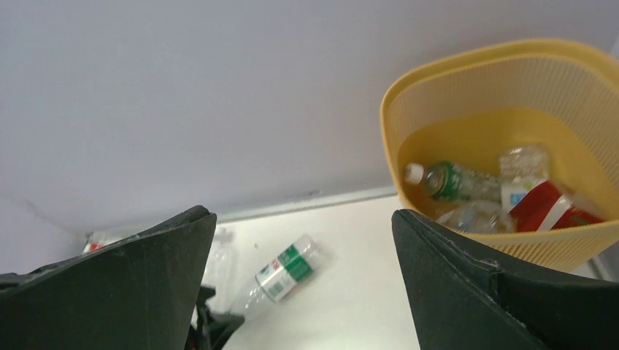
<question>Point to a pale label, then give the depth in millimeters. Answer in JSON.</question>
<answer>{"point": [513, 195], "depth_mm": 455}</answer>
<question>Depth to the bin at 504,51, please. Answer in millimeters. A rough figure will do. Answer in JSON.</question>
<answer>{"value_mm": 395}</answer>
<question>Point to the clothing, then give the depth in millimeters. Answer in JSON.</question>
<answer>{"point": null, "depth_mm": null}</answer>
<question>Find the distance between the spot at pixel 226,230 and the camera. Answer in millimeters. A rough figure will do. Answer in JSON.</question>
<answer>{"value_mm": 738}</answer>
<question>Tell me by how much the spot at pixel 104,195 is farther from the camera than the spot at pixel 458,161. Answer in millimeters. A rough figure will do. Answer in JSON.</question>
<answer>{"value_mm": 225}</answer>
